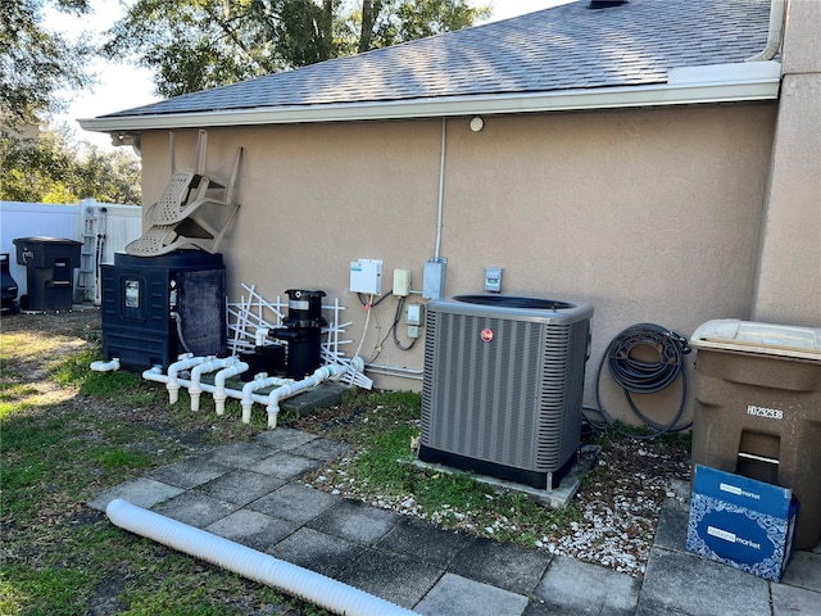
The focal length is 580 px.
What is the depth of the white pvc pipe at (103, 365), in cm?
549.6
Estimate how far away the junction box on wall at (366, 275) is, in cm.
535.5
